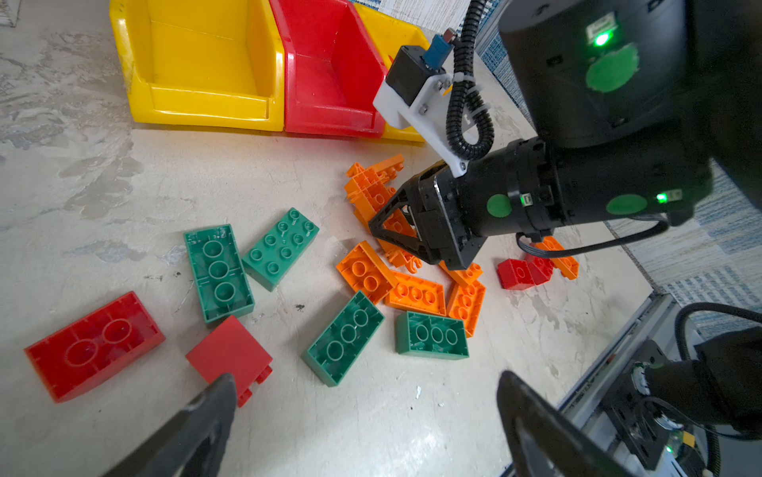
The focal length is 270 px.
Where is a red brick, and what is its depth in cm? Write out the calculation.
Location: (228, 351)
Endpoints: (208, 335), (252, 384)
Size in pixels = √((252 − 208)² + (384 − 335)²) = 66 px
True size ≈ 3.8 cm
Depth = focal length × true size / size in pixels = 270 × 3.8 / 66 = 15.5 cm
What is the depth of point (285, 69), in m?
0.25
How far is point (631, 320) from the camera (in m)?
0.43
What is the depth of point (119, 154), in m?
0.22
